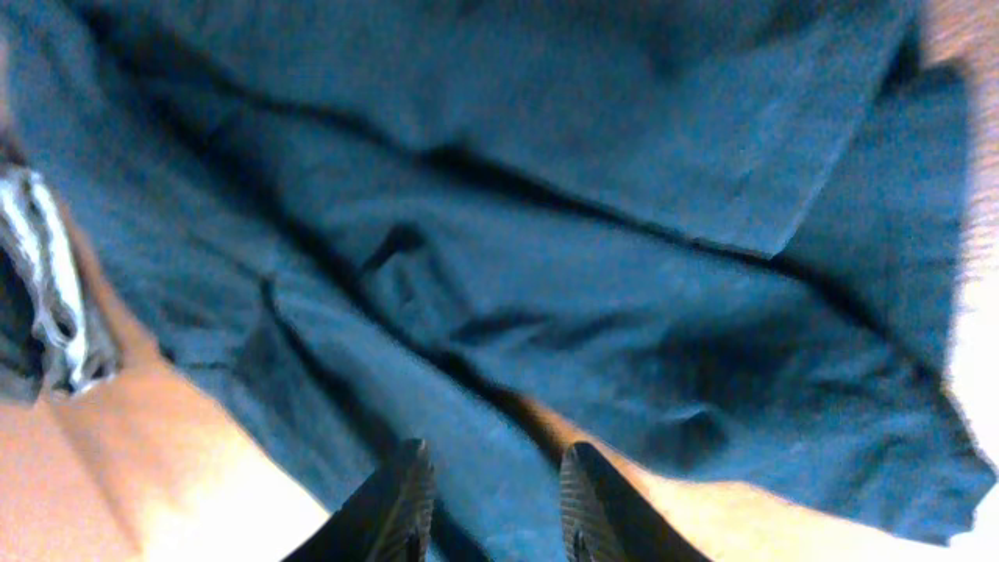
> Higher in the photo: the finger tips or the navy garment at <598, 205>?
the navy garment at <598, 205>
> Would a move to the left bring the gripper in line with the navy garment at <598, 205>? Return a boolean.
false
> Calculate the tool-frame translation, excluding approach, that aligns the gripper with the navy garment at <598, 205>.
right: 35 millimeters, up: 22 millimeters
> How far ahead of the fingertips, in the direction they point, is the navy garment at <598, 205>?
97 millimeters
